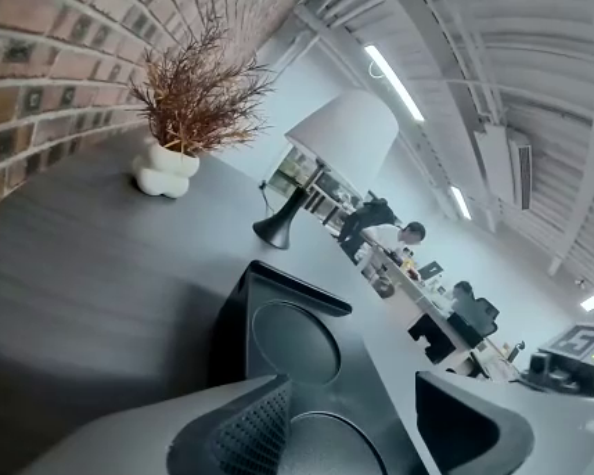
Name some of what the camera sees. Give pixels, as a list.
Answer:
- tray (330,461)

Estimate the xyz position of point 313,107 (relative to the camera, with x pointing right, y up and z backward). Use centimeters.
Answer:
(18.9, 210.5, -317.4)

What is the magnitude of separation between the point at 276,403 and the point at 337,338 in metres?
0.091

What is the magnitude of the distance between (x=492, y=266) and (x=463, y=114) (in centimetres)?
297.8

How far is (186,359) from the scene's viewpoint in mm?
163

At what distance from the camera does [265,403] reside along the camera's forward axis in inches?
3.06

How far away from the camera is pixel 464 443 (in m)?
0.040

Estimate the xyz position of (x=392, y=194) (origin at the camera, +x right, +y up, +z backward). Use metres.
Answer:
(1.868, 0.906, -3.881)

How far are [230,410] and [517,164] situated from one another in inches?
122.79

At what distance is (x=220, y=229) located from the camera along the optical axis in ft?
1.287

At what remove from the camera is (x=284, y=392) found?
0.093 metres

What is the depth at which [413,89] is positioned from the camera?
2.347 metres

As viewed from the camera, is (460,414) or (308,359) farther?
(308,359)

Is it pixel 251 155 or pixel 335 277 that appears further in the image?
pixel 251 155

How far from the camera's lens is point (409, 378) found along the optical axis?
309 mm

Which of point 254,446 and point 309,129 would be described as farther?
point 309,129

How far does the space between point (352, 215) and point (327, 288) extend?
2087 millimetres

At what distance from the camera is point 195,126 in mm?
299
